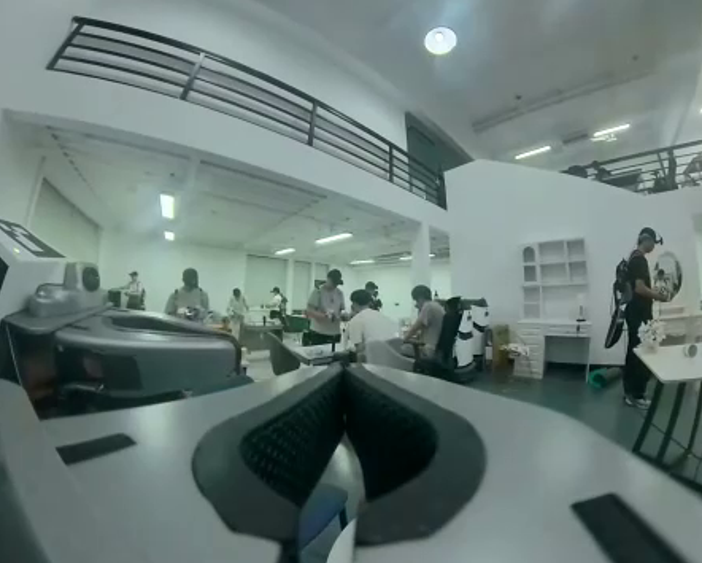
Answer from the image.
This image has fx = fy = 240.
The estimated depth of the point at x=194, y=161 from the camera is 2.3 m.
The z-distance from the camera to the point at x=334, y=123 is 3.0 m.
Looking through the camera, the point at x=339, y=105 is about 3.2 m away.
Looking at the point at x=534, y=317 and the point at x=415, y=113, what sits nearer the lens is the point at x=534, y=317.
The point at x=488, y=331 has a depth from the camera of 3.5 m.
The point at x=194, y=161 and the point at x=534, y=317 are 5.2 m apart.
Seen from the camera, the point at x=418, y=35 lies at a depth of 3.1 m.
